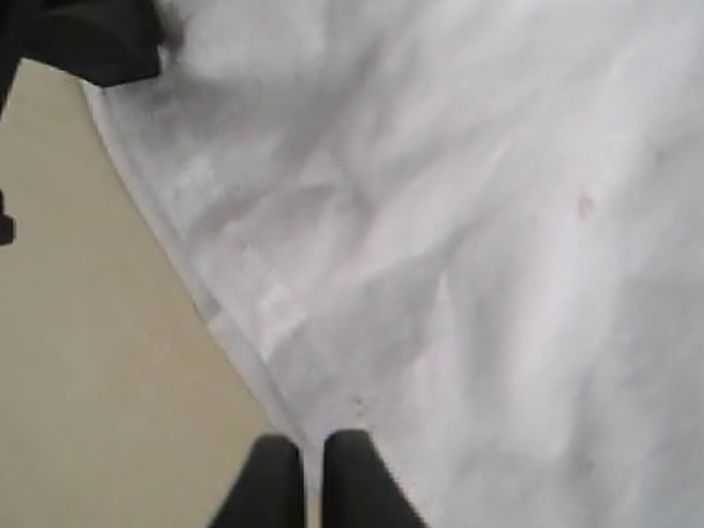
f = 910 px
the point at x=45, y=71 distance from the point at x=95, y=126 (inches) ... 1.1
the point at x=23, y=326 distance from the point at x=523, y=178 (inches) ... 6.4
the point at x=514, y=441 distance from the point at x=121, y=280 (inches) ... 4.9
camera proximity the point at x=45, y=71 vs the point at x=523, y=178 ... point at x=523, y=178
